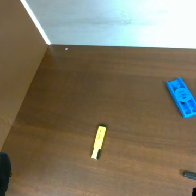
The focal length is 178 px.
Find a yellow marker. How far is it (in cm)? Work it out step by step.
Pixel: (98, 142)
Endpoints: (94, 158), (102, 124)
Apparent size = √((102 − 94)² + (158 − 124)²) = 35 px
True size ≈ 11.8 cm
Depth = focal length × true size ÷ apparent size = 178 × 11.8 ÷ 35 = 60.0 cm
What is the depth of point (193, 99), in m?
0.583
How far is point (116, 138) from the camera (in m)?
0.597
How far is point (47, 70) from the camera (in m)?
0.812
